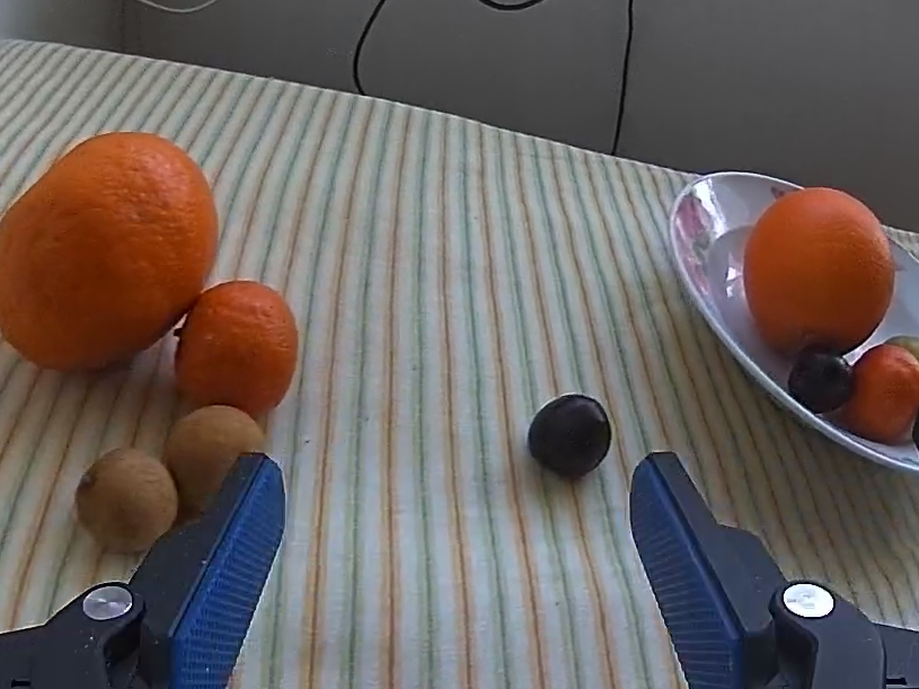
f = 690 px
Horizontal move in the image needed to bring the floral bowl located at (705,241) to the small orange located at (237,349): left.
Against the floral bowl located at (705,241), in depth from the camera, the small orange located at (237,349) is closer.
To be in the horizontal centre of the wrist-camera image, the big orange located at (99,252) would need to be nudged to the right.
In the image, the small orange located at (237,349) is, relative to the striped cloth located at (450,664), on the left.
